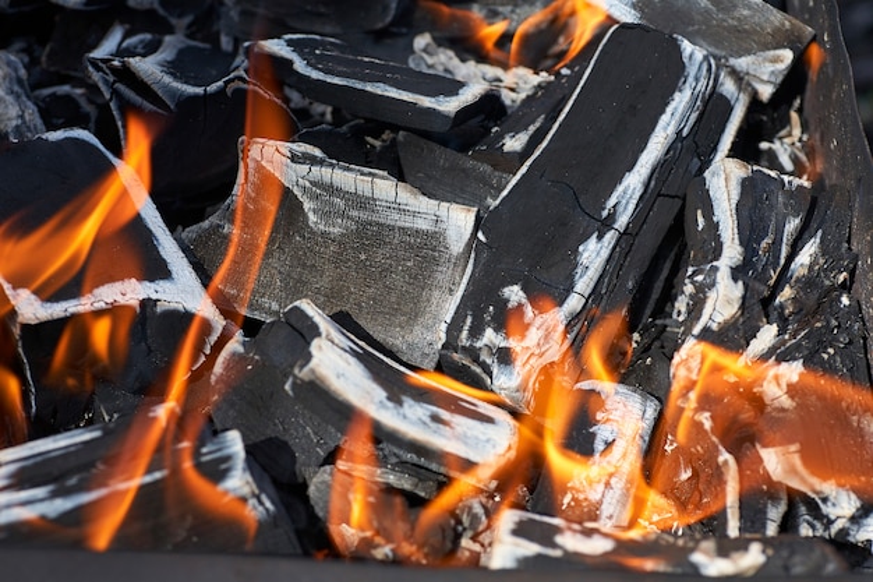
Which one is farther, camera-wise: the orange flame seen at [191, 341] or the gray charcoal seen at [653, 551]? The farther one is the orange flame.
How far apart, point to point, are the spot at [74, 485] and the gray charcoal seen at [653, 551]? The distance is about 13.8 cm.
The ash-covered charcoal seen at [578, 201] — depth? I'd estimate 38.5 cm.
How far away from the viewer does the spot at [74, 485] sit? The depth is 31.8 cm.
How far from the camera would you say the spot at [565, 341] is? I'd say 37.2 cm.
